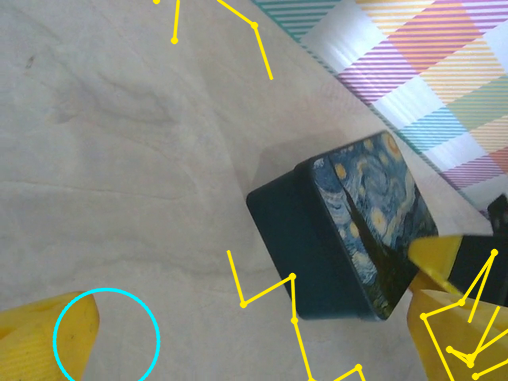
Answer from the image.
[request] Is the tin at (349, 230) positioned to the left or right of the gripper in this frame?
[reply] Right.
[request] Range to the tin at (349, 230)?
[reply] Approx. 21.8 cm.
